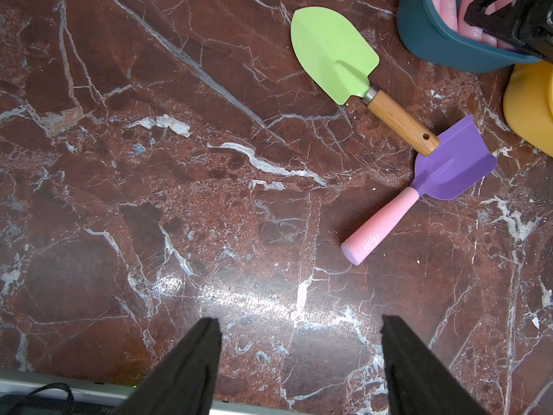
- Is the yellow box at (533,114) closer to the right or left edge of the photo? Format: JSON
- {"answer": "right"}
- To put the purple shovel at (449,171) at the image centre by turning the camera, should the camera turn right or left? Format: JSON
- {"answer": "right"}
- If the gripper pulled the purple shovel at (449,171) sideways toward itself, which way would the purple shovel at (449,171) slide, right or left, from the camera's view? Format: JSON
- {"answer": "left"}
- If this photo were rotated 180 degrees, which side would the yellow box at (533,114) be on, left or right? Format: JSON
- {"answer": "left"}
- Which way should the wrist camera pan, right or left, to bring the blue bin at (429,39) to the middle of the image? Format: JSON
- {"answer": "right"}
